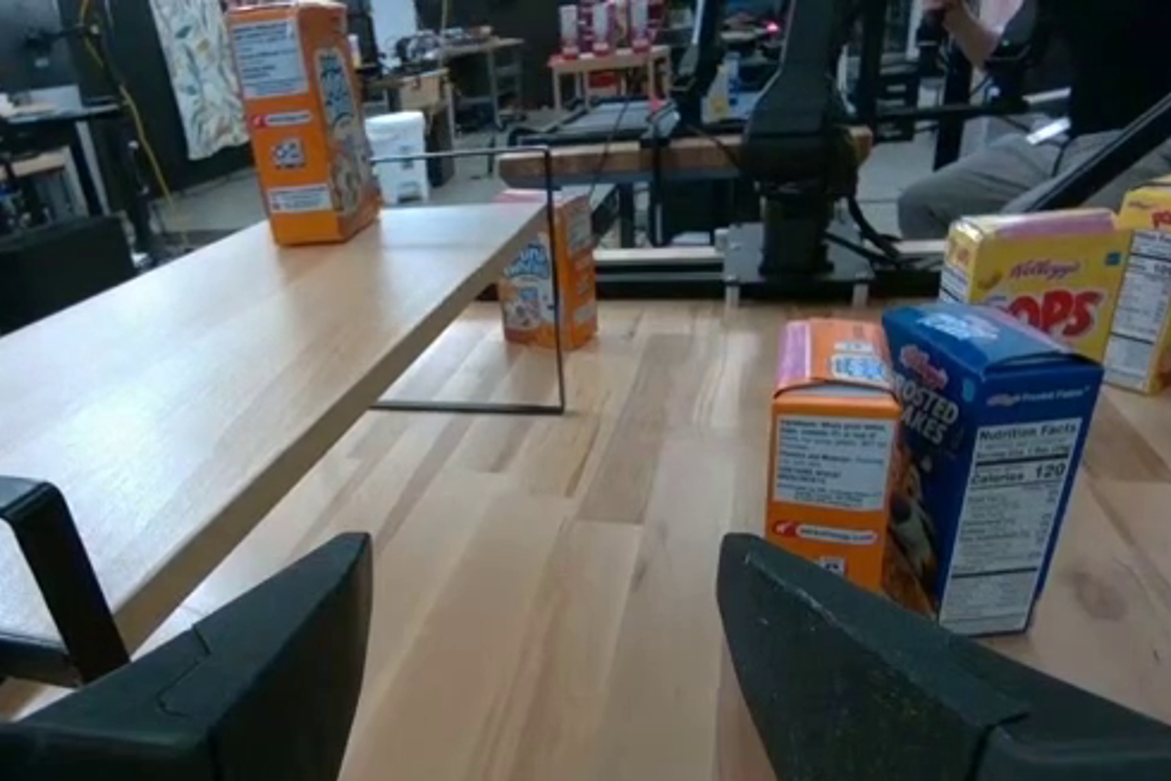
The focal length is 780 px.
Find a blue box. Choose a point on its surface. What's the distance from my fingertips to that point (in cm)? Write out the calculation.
Where the fingertips would meet: pixel (557, 571), depth: about 11.0 cm
Blue box: pixel (997, 390), depth: about 26.4 cm
Forward = object depth - fingertip depth = 26.4 - 11.0 = 15.4 cm
Right of the fingertips: about 16.6 cm
Down from the fingertips: about -3.5 cm
Total distance = sqrt(forward^2 + right^2 + down^2) = sqrt(15.4^2 + 16.6^2 + (-3.5)^2) = 22.9 cm
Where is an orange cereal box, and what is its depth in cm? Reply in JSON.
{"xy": [524, 297], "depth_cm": 64.7}
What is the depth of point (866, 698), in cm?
7.2
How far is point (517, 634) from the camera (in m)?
0.353
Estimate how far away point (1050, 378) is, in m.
0.261
